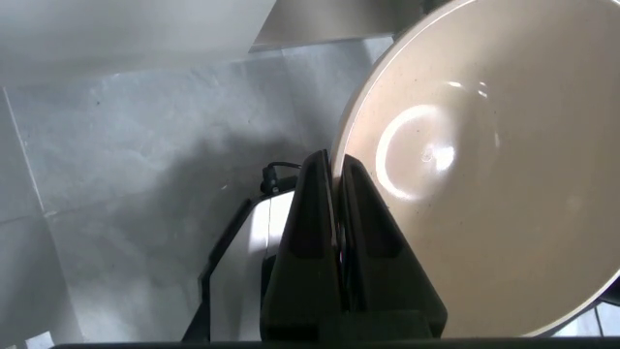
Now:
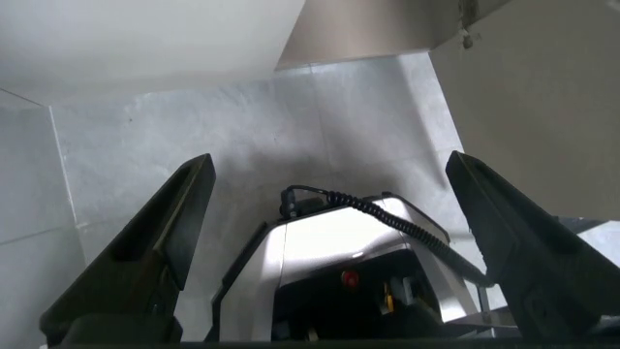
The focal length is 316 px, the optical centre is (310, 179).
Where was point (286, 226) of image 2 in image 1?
[270, 201]
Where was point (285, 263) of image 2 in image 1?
[270, 237]
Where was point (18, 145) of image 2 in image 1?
out of view
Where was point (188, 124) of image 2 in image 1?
[160, 107]
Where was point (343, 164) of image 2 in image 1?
[315, 144]
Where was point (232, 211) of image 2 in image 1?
[210, 194]
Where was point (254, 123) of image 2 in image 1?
[227, 105]
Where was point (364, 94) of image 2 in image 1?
[333, 77]
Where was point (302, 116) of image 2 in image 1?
[275, 98]
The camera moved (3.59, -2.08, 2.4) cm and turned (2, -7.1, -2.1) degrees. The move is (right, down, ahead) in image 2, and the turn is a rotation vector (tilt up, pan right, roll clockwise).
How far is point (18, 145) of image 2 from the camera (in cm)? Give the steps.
Same point in image 1: out of view, so can't triangulate
Depth ≈ 49.3 cm
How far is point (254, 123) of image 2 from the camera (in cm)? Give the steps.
Same point in image 1: (227, 105)
Lens distortion: small
Without the rotation = (227, 105) rotated by (-2, 7.1, 2.1) degrees = (271, 116)
Disparity in x = 271 - 254 = 17 px
Pixels from centre = 271 - 310 = -39 px
Depth = (focal length * move right - pixels from centre * move ahead) / disparity = (316 * 3.59 - (-39) * 2.4) / 17 = (1134.44 - (-93.6)) / 17 = 1228.04 / 17 = 72.2 cm
